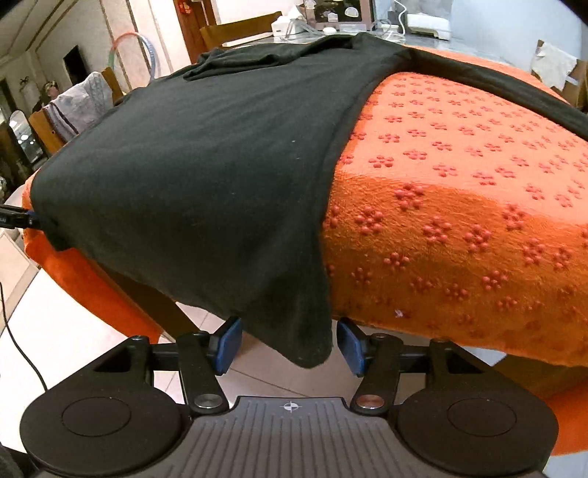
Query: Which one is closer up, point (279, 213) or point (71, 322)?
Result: Going with point (279, 213).
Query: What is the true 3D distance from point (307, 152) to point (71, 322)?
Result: About 152.4 centimeters.
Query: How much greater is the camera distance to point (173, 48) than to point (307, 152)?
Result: Point (173, 48) sits 196.8 centimeters further back.
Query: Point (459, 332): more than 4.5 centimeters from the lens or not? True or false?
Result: True
